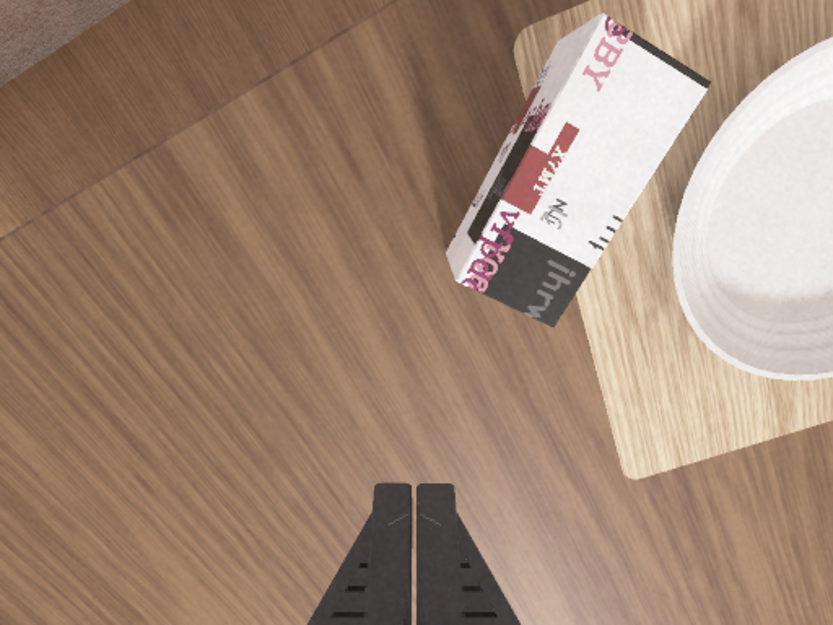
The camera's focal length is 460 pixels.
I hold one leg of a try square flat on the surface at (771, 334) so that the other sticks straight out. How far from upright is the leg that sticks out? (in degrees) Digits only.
36
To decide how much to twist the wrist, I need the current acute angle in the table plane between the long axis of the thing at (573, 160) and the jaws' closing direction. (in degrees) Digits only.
64
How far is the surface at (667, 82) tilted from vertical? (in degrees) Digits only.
90
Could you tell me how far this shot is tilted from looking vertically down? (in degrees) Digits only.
20
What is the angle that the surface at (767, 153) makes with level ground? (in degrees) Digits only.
0
